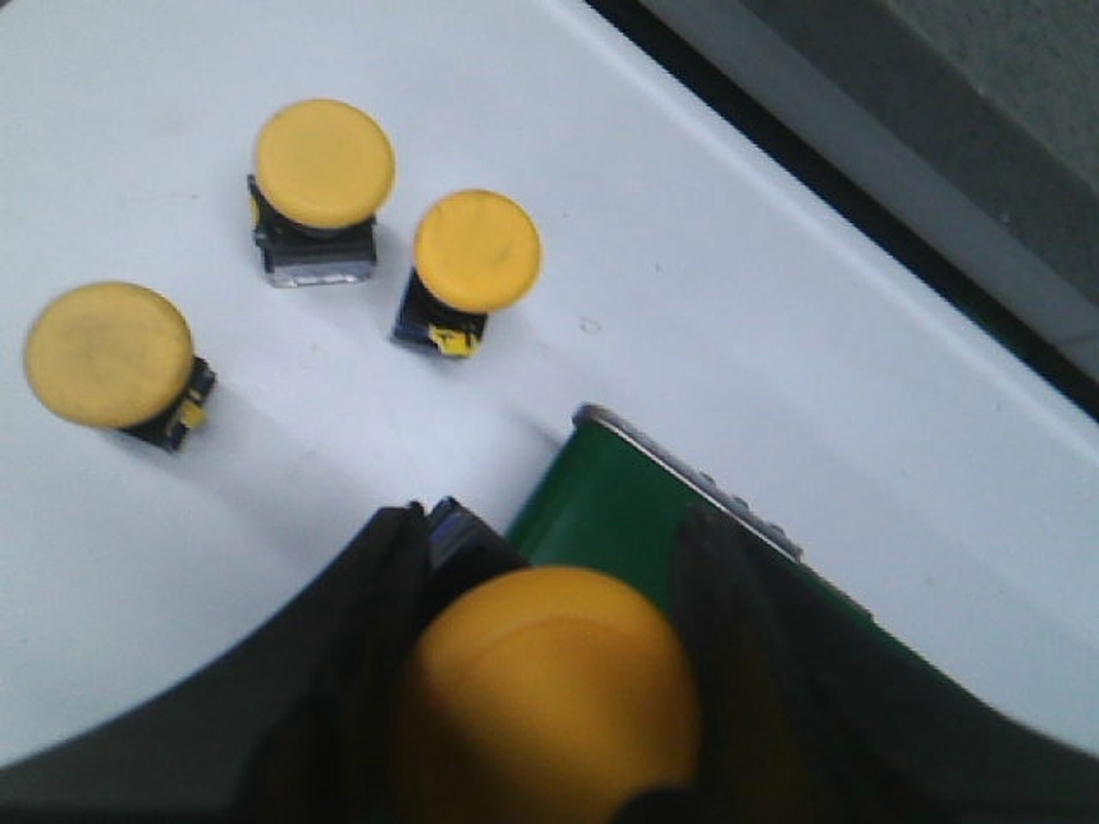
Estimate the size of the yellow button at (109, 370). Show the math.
True span ≈ 3.7 cm
Endpoints: (109, 282), (109, 426)
Span in the image = 426 − 282 = 144 px
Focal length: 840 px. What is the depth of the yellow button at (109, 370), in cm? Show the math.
Depth = focal length × true span / span in the image = 840 × 3.7 / 144 = 21.6 cm
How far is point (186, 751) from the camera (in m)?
0.064
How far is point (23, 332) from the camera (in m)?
0.273
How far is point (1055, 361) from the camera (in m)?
0.393
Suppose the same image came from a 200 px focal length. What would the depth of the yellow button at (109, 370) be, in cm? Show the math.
Depth = focal length × true span / span in the image = 200 × 3.7 / 144 = 5.1 cm
